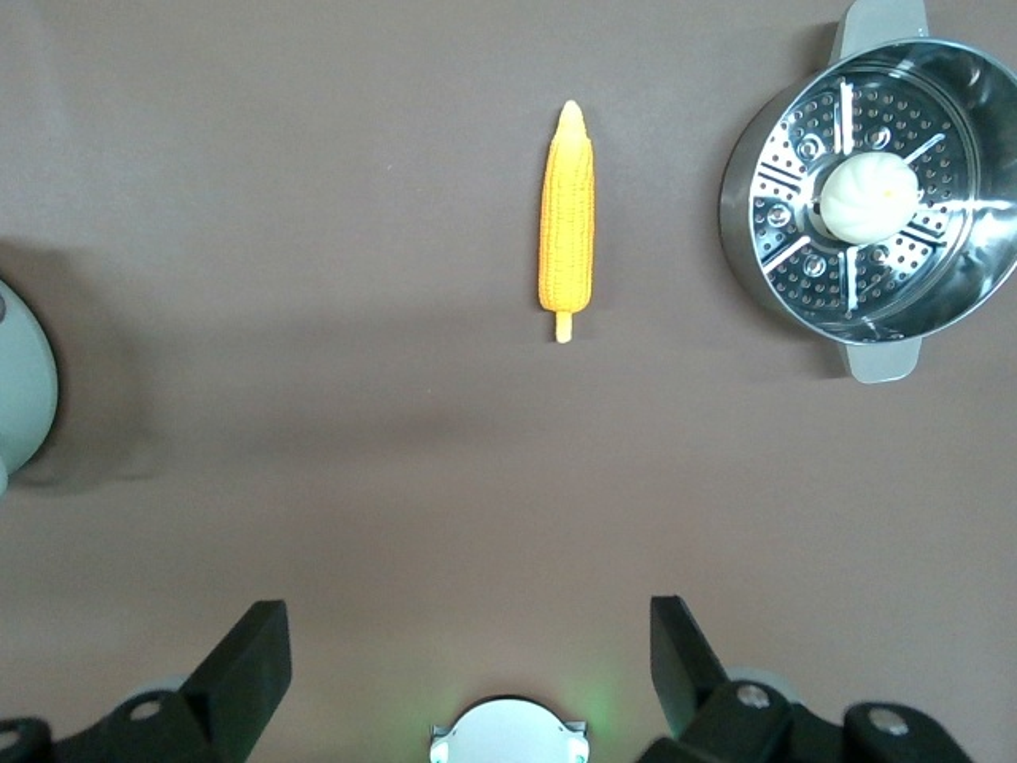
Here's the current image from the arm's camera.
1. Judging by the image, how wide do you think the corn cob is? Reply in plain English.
4.6 centimeters, roughly.
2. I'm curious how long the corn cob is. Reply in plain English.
It's 20.8 centimeters long.
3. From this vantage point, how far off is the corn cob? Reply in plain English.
It's about 53.1 centimeters away.
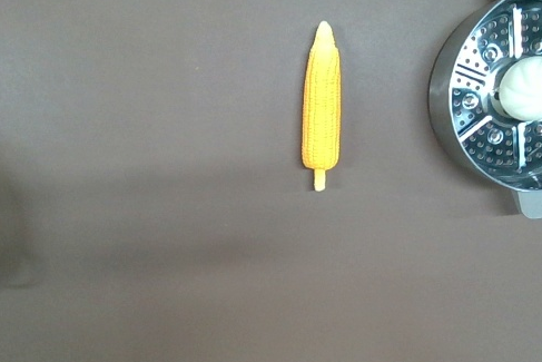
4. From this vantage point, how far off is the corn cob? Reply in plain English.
It's about 53.0 centimeters away.
